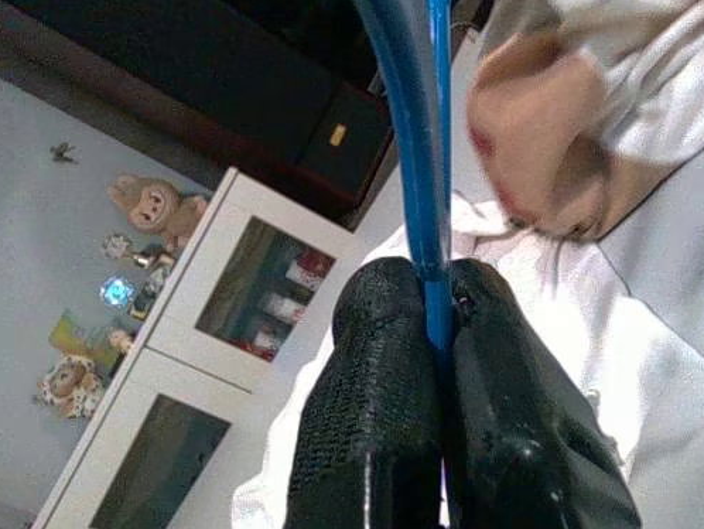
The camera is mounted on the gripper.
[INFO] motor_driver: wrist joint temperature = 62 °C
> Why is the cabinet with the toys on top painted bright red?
It isn't red; the cabinet is white with dark panels in its doors.
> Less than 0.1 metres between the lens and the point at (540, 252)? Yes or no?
no
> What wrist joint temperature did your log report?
The log reported a wrist joint temperature of 62 °C.
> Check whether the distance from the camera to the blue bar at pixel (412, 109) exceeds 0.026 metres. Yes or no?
yes
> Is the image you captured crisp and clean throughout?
No, it looks grainy and soft, and some of the white cloth is very bright.
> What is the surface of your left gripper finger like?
It has a textured, ridged surface with a fine repeating pattern.
